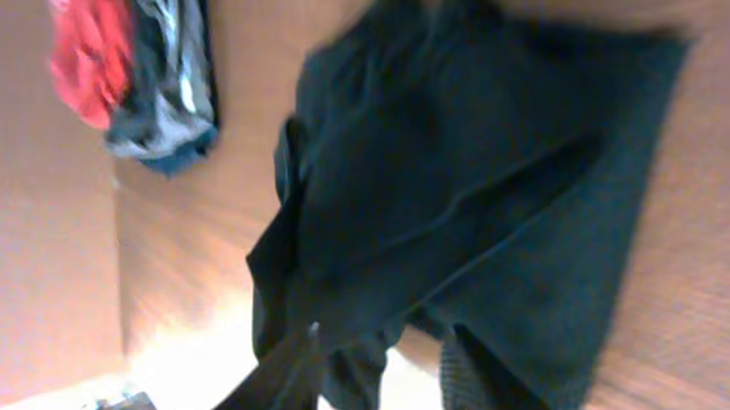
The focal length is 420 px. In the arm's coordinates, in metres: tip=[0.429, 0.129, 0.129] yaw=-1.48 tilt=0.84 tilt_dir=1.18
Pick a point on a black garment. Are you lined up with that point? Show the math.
Black garment: pixel (469, 136)
Where the gripper would land, going straight down: (588, 251)
Error right in the picture ≈ -0.053 m
Error up in the picture ≈ 0.052 m
Picture right, in the arm's axes = (cos(yaw), sin(yaw)) = (cos(-1.48), sin(-1.48)) = (0.091, -0.996)
Picture up, in the arm's axes = (-sin(yaw), cos(yaw)) = (0.996, 0.091)
Move = error right * picture right + error up * picture up = -0.053 * (0.091, -0.996) + 0.052 * (0.996, 0.091) = (0.047, 0.058) m
Target = tip + move = (0.429, 0.129) + (0.047, 0.058) = (0.476, 0.187) m
Length of the move = sqrt(0.047^2 + 0.058^2) = 0.075 m
Lined up (within 0.02 m)? 0.075 >= 0.02, so no
